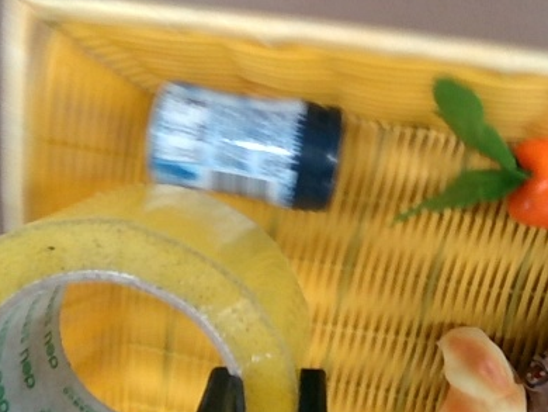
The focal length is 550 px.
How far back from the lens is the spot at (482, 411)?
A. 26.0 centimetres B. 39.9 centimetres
A
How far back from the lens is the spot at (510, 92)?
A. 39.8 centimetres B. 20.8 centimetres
B
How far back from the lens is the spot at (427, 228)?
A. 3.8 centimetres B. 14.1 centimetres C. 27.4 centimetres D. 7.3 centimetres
C
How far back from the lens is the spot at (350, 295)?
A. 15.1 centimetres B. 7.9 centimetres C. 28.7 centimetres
C
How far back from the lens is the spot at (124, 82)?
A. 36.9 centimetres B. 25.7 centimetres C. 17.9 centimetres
B
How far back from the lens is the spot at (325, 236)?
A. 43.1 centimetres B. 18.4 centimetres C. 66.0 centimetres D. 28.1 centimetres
D
